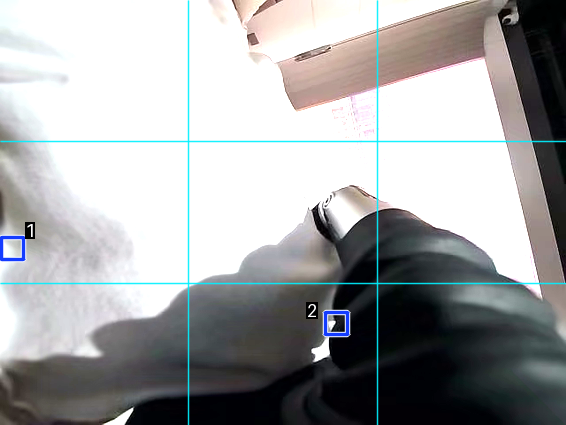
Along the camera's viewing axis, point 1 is 10 cm out.
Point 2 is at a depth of 7 cm.
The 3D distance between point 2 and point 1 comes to 12 cm.
